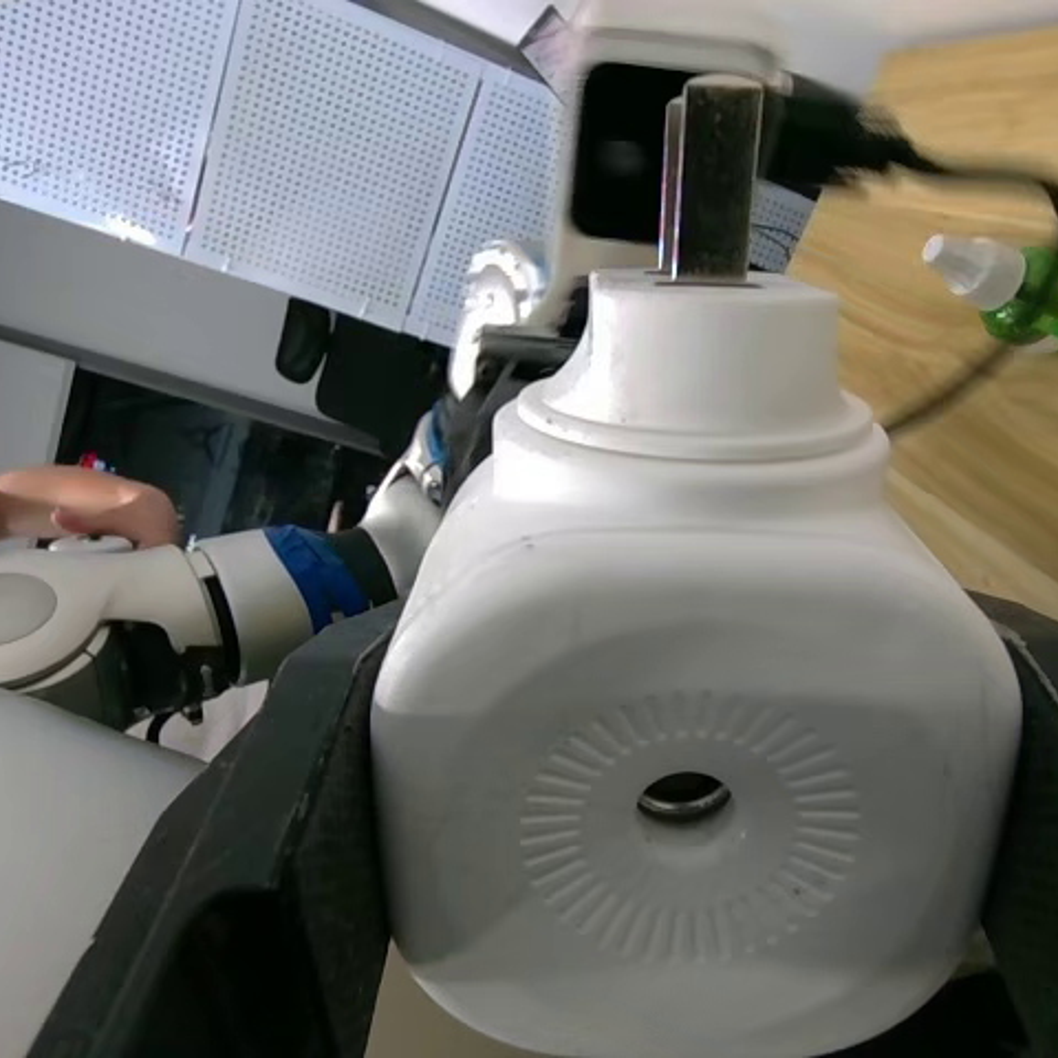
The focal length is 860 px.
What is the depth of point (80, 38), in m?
1.213
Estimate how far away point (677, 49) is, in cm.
17.7
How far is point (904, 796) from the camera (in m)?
0.073
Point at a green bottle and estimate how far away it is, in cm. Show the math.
Pixel: (999, 276)
Edge pixels: (988, 330), (1025, 248)
Size in the image = sqrt((1025 - 988)**2 + (330 - 248)**2) = 90 px
True size ~ 3.8 cm
Depth = focal length * true size / size in the image = 860 * 3.8 / 90 = 36.3 cm
